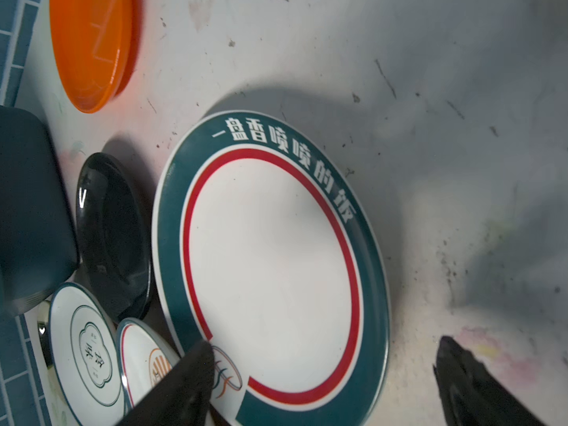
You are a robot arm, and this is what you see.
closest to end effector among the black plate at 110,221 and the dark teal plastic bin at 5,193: The black plate
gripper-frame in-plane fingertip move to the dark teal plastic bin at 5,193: Left 346 mm; down 38 mm
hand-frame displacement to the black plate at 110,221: Left 206 mm; down 49 mm; forward 168 mm
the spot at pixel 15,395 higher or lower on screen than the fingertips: Lower
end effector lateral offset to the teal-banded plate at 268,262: Left 29 mm
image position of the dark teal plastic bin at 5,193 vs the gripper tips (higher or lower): Higher
